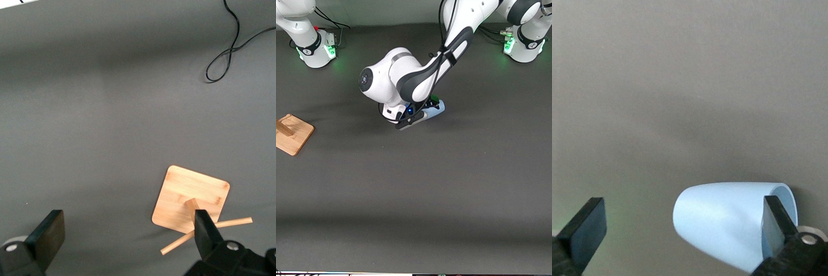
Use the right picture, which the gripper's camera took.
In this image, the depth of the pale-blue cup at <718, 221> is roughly 220 millimetres.
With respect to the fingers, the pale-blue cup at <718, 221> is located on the right.
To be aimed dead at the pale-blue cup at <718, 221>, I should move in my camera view down.
